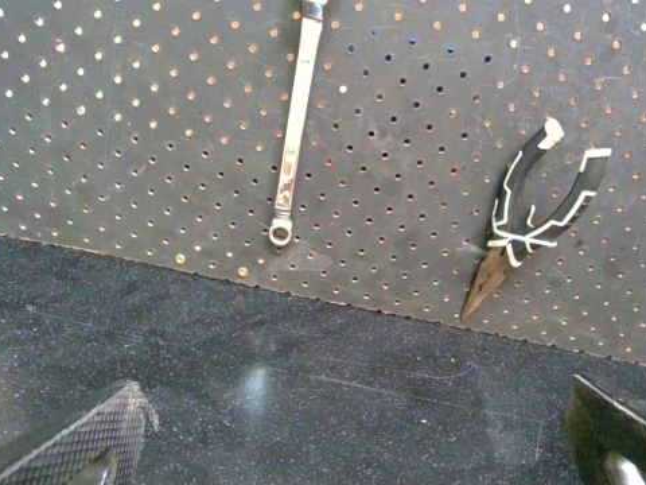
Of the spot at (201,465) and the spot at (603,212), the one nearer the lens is the spot at (201,465).
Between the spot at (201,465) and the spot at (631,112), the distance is 0.35 metres.
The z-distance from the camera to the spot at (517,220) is 0.32 metres.
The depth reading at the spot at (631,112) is 0.29 metres.
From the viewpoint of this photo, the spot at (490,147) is 0.31 metres away.
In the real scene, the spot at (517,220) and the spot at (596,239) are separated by 0.07 metres, point to point.
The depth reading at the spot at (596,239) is 0.33 metres.
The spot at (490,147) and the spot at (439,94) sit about 0.05 metres from each other.
